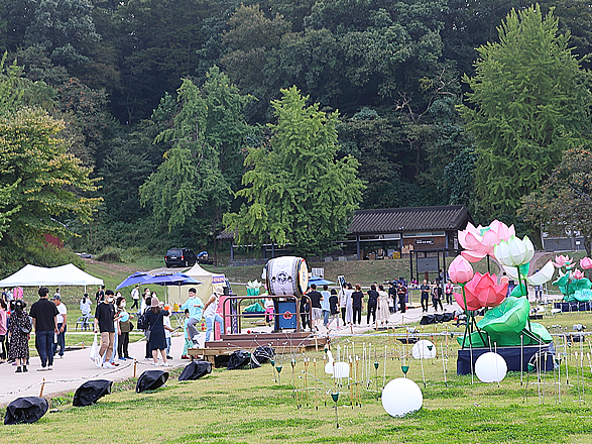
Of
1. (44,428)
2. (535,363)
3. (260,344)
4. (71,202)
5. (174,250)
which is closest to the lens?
(44,428)

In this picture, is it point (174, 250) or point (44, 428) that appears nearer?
point (44, 428)

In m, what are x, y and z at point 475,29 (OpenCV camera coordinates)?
(11.65, -12.49, 62.11)

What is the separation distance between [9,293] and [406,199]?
30.4m

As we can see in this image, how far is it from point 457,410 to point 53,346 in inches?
423

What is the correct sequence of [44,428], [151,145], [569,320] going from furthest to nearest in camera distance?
[151,145] > [569,320] > [44,428]

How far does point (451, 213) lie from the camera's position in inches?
2006

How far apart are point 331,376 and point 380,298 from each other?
60.0 feet

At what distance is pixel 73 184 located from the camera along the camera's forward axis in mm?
41995

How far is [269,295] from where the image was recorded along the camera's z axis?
19.2m

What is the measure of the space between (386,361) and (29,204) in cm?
2932

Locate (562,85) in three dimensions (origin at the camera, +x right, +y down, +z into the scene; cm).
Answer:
(1377, -709, 4985)

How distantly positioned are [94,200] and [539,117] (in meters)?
22.9

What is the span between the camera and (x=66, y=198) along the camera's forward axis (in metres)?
41.8

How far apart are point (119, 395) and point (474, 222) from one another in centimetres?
4212

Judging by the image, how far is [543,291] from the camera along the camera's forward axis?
36.2m

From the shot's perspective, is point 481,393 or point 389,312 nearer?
point 481,393

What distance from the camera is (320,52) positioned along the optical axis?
58773 millimetres

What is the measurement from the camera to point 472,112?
51.4m

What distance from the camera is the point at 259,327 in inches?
920

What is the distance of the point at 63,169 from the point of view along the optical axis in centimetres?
4171

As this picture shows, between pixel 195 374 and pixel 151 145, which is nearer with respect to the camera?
pixel 195 374

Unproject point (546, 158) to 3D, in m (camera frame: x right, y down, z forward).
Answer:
(12.49, -3.17, 48.20)
